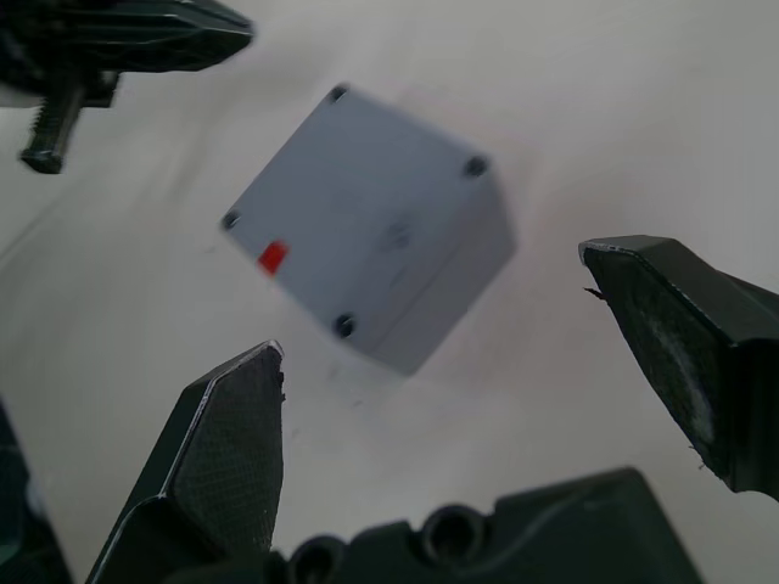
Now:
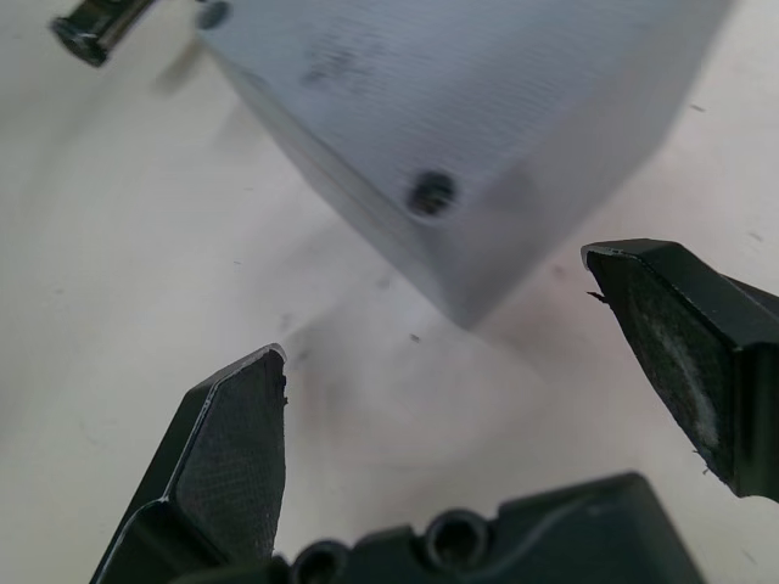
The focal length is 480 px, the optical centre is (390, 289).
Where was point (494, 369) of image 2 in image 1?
[356, 397]
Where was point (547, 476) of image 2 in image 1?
[393, 452]
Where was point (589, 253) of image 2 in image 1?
on the gripper
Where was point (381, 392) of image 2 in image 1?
[294, 430]
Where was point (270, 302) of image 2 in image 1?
hidden
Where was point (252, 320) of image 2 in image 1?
hidden
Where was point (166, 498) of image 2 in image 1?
on the gripper
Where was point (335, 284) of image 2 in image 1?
hidden
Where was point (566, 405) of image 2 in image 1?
[397, 407]
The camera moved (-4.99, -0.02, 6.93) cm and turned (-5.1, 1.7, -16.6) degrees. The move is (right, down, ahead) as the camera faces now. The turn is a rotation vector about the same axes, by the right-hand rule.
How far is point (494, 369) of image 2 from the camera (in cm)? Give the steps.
In image 1: (356, 397)
Lens distortion: small
Corrected for the turn = (356, 397) rotated by (5.1, -1.7, 16.6) degrees = (319, 338)
Shift in x = 319 - 494 = -175 px
Pixels from centre = 319 - 390 = -71 px
Depth = (focal length * move right - pixels from centre * move ahead) / shift = (480 * (-4.99) - (-71) * 6.93) / (-175) = (-2395.2 - (-492.03)) / (-175) = -1903.17 / (-175) = 10.9 cm
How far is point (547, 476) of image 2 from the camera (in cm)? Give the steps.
In image 1: (393, 452)
Lens distortion: small
Corrected for the turn = (393, 452) rotated by (5.1, -1.7, 16.6) degrees = (340, 399)
Shift in x = 340 - 547 = -207 px
Pixels from centre = 340 - 390 = -50 px
Depth = (focal length * move right - pixels from centre * move ahead) / shift = (480 * (-4.99) - (-50) * 6.93) / (-207) = (-2395.2 - (-346.5)) / (-207) = -2048.7 / (-207) = 9.9 cm
